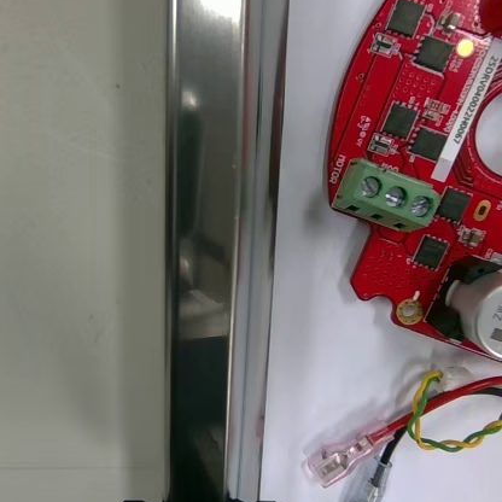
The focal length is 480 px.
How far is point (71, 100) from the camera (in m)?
0.094
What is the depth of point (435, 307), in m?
0.102
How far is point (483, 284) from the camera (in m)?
0.090
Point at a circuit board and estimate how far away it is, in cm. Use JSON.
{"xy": [416, 93], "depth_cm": 9.4}
